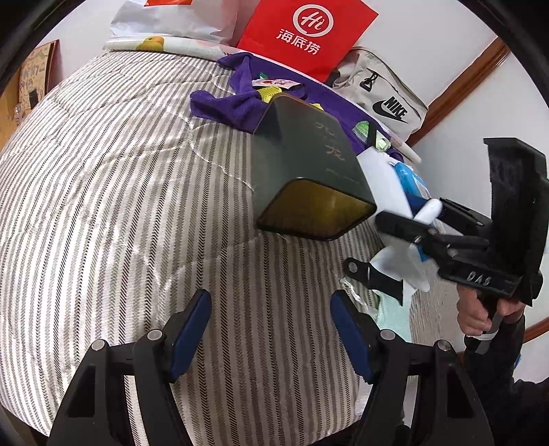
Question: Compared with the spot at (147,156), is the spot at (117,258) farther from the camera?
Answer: no

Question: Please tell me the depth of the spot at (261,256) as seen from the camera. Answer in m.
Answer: about 0.154 metres

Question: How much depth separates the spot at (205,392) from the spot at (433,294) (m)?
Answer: about 0.173 metres

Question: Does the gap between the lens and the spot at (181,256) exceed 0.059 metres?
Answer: yes

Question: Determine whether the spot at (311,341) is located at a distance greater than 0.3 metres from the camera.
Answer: no

